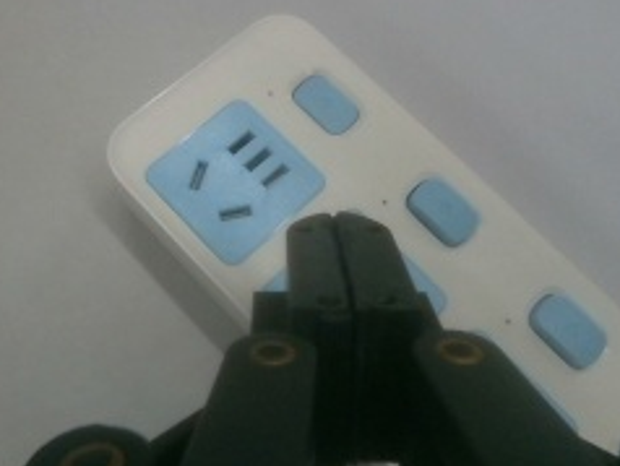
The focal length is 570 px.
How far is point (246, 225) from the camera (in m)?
0.140
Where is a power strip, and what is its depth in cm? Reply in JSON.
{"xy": [175, 144], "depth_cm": 14.6}
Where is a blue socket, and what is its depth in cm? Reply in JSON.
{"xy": [238, 180], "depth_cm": 14.4}
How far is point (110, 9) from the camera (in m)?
0.191
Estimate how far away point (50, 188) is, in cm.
17.0
